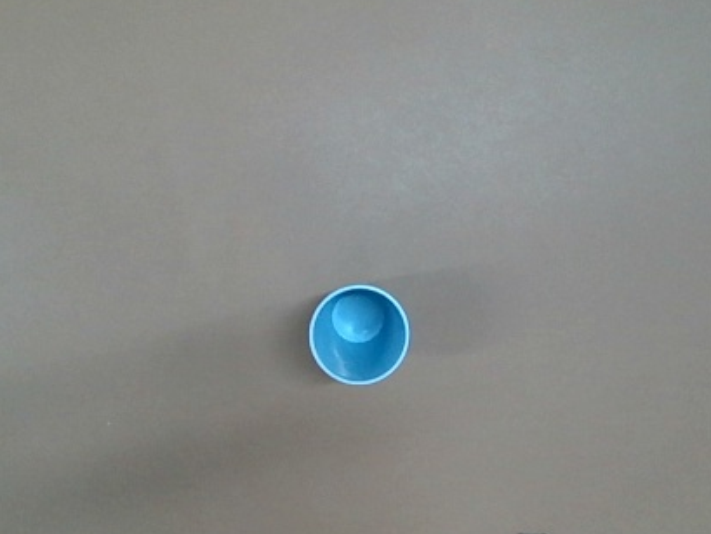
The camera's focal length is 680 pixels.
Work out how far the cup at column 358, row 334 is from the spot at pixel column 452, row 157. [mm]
183 mm

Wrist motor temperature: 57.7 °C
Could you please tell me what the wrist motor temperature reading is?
The wrist motor temperature reading is 57.7 °C.

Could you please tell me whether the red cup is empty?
The cup is blue, not red, and looks empty.

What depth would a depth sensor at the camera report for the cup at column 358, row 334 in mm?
Around 625 mm.

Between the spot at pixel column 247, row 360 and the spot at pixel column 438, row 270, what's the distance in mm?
Estimated: 197 mm.

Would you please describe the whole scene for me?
A single blue cup is seen from above on a plain grey-brown surface. Its open top faces the camera, and soft shadows fall on the surface around it. Nothing else is on the surface.

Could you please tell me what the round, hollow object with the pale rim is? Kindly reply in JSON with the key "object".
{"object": "cup"}

